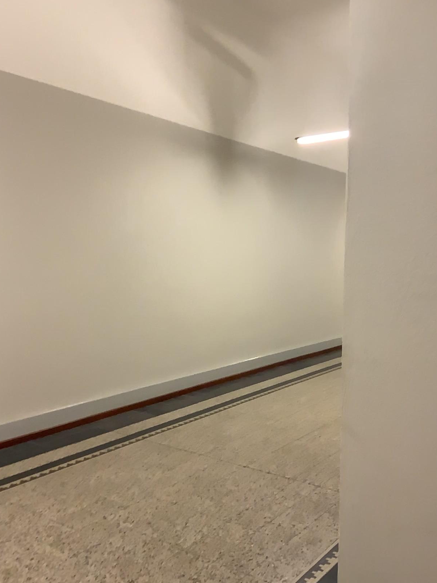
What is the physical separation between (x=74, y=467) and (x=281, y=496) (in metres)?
1.50

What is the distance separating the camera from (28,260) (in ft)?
15.9

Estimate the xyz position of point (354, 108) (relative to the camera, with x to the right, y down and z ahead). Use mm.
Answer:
(360, -484, 1531)

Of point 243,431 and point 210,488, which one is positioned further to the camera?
point 243,431

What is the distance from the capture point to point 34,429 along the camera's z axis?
16.0 ft

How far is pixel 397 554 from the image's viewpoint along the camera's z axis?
1490 millimetres

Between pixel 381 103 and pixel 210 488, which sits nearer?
pixel 381 103

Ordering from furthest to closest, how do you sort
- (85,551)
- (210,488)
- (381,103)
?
(210,488)
(85,551)
(381,103)

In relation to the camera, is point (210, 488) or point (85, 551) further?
point (210, 488)

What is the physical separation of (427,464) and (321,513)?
2.25 metres

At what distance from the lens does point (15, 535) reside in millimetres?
3159

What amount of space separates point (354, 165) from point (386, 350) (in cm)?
49

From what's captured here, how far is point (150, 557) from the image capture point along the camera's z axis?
2.96 meters

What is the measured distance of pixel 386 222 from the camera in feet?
4.83

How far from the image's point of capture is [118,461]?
168 inches

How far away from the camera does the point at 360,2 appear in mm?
1504

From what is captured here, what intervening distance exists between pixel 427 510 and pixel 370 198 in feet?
2.60

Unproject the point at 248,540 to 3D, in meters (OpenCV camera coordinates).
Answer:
(0.16, 1.34, 3.14)

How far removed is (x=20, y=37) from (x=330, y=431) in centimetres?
417

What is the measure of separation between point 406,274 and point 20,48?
431 cm

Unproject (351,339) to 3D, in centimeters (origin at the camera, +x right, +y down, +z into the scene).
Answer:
(35, 13, 153)

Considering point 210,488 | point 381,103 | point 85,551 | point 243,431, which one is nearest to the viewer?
point 381,103

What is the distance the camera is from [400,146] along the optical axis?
1440 millimetres
